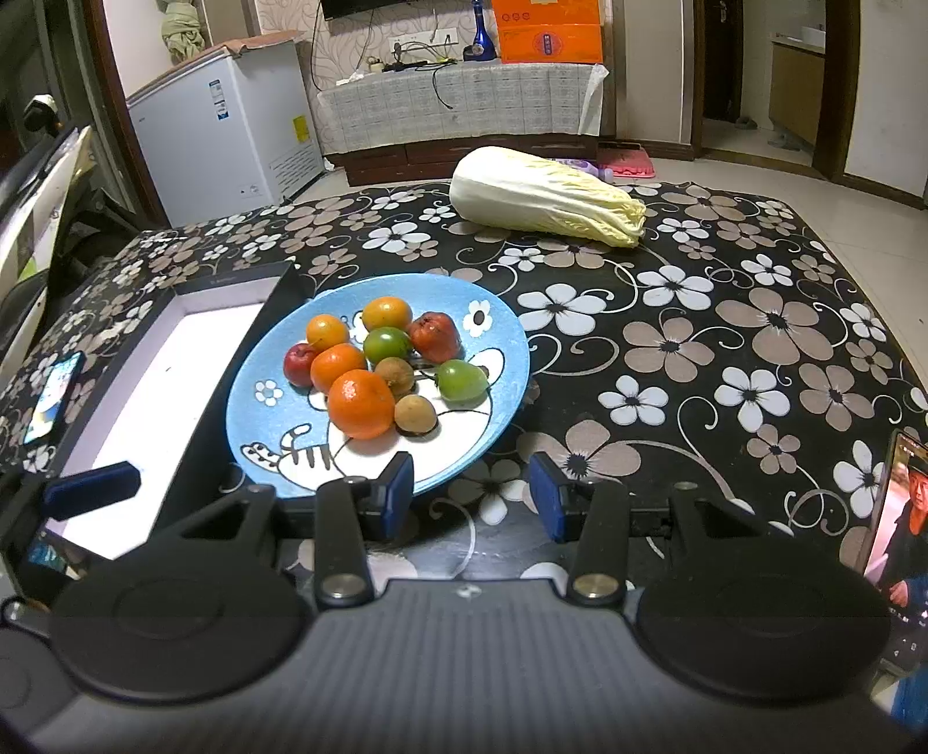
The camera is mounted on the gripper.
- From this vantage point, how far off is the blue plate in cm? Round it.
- 27 cm
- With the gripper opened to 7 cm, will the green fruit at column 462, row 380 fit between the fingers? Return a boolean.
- true
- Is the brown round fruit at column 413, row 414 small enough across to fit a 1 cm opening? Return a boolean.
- false
